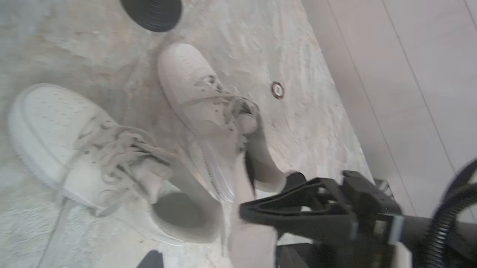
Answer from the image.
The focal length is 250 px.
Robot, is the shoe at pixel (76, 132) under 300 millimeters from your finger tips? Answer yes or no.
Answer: Yes.
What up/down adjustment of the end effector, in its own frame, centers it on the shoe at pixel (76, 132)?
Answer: Down 56 millimeters.
